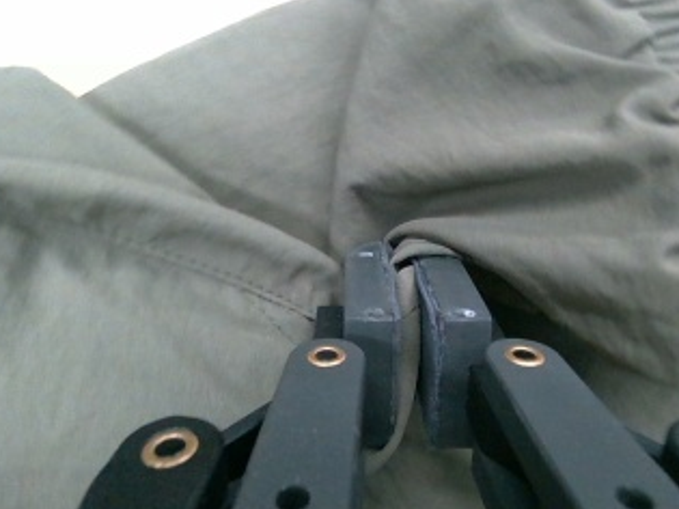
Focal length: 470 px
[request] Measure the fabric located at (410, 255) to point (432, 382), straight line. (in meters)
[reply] ~0.029 m
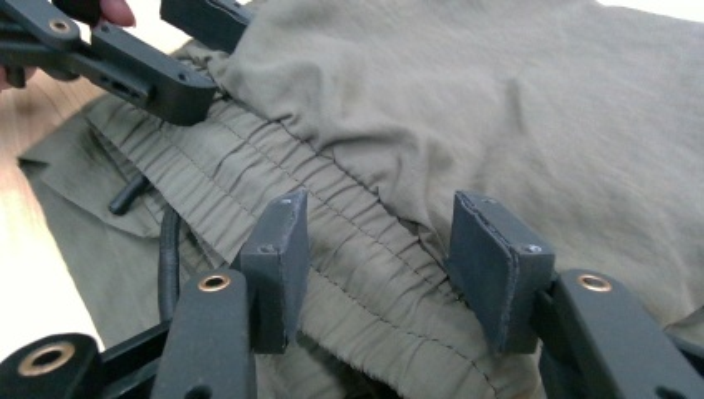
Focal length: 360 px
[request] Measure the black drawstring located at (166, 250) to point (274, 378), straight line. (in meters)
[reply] ~0.051 m
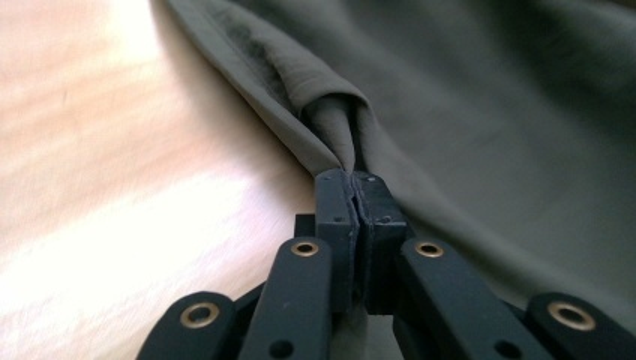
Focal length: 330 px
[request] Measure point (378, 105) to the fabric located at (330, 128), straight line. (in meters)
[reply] ~0.046 m
